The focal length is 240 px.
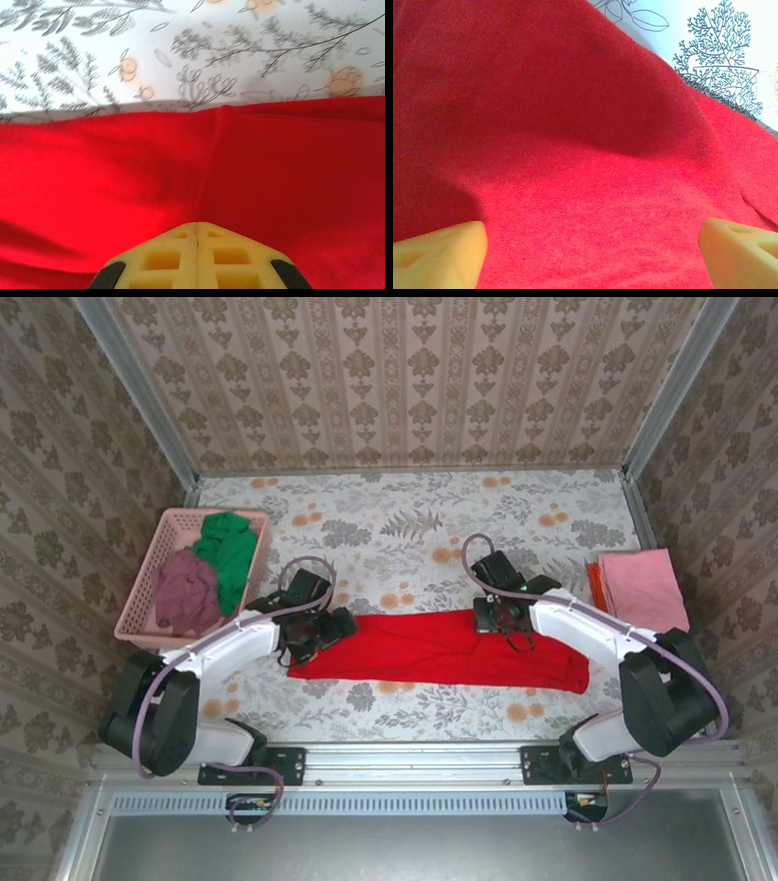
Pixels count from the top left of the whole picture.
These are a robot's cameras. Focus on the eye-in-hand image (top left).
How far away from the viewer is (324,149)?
0.445 ft

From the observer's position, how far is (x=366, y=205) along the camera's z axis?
134 mm

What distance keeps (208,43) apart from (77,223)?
0.14 m

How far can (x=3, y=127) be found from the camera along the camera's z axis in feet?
0.46

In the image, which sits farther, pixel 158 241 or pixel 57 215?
pixel 57 215

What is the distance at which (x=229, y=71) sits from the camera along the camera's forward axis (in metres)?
0.14

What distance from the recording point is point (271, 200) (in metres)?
0.14

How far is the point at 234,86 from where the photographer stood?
0.459 ft

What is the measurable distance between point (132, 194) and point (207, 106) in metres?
0.07

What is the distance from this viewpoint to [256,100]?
0.459 ft

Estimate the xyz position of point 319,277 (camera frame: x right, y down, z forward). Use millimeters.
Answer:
(74, 79, 138)

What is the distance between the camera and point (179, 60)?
141 mm

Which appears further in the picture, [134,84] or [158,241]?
[134,84]

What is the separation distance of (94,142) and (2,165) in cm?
6.3

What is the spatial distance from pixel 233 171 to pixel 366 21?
0.11 m

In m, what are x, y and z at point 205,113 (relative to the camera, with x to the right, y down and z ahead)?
(0.007, -0.018, 0.139)
